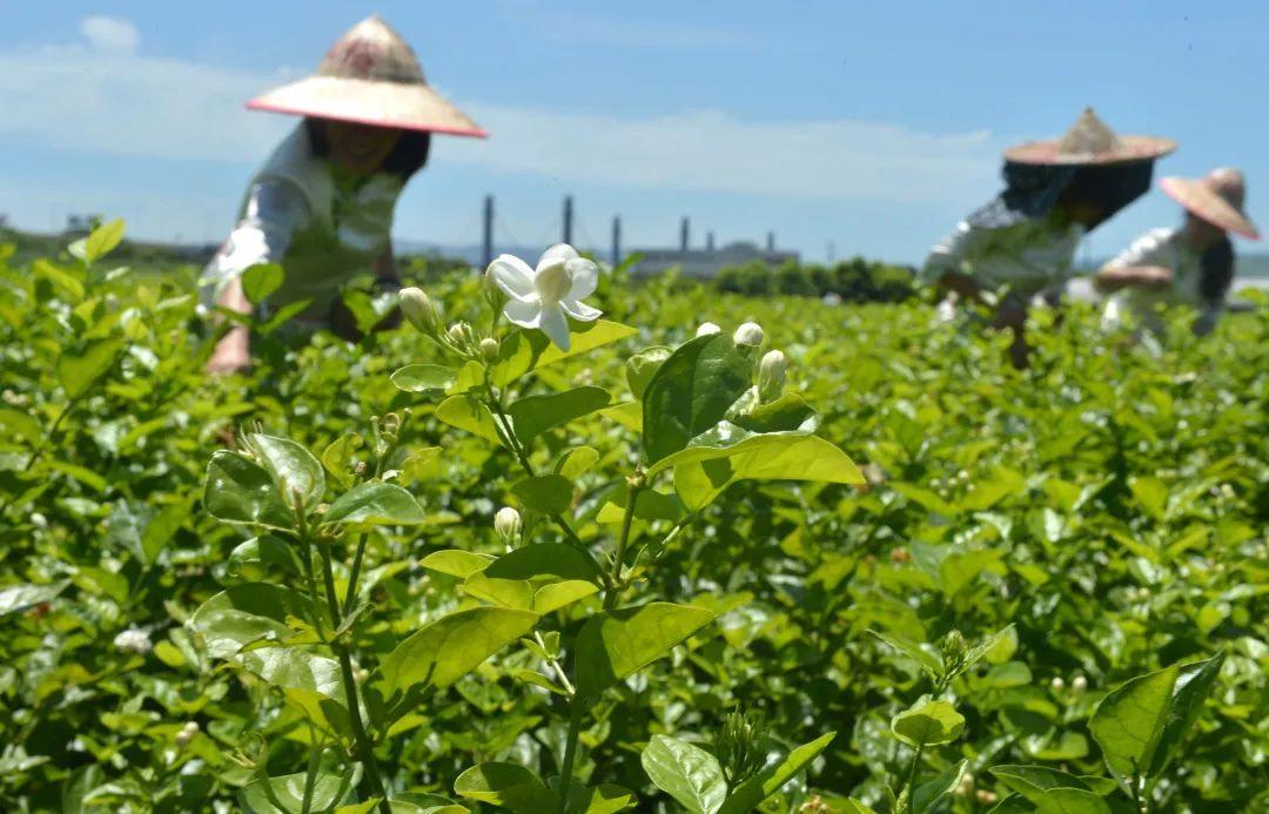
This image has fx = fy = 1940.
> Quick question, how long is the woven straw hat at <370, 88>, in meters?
approx. 0.41 metres
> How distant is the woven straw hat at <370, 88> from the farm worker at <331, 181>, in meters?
approx. 0.18 metres
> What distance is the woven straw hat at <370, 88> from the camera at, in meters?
approx. 3.32 metres
